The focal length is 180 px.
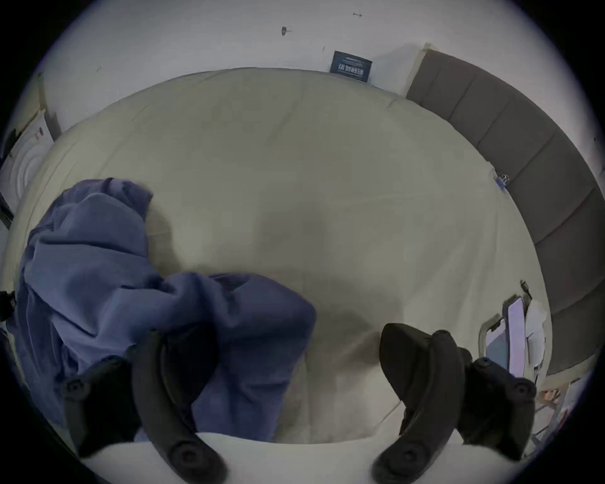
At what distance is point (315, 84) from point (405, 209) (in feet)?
1.034

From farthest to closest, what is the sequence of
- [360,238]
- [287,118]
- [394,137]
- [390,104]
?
[390,104] > [394,137] > [287,118] > [360,238]

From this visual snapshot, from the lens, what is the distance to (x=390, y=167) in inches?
6.12

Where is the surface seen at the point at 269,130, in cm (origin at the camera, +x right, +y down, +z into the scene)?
(-3.2, -11.0, 15.1)

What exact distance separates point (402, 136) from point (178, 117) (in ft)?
0.995

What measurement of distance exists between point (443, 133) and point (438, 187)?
25.4 cm

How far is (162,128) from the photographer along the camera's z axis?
0.142 m

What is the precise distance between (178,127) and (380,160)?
0.738 feet

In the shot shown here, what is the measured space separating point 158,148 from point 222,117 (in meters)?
0.078

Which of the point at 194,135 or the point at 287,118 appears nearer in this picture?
the point at 194,135

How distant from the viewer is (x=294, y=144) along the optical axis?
0.145 m

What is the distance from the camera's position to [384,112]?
23.8 cm

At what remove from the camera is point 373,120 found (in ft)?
0.681

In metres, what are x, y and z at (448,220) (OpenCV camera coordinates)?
(0.146, -0.022, 0.139)

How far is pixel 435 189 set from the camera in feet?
0.512

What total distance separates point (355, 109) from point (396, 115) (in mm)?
100

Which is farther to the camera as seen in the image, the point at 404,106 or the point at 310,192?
the point at 404,106

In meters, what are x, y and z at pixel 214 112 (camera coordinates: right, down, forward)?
(-0.105, -0.155, 0.161)

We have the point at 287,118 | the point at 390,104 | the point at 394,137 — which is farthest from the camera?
the point at 390,104

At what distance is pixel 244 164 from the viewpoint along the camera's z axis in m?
0.129

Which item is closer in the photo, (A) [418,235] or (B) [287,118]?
(A) [418,235]

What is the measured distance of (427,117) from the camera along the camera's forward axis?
292mm

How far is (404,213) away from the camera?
13.1 centimetres
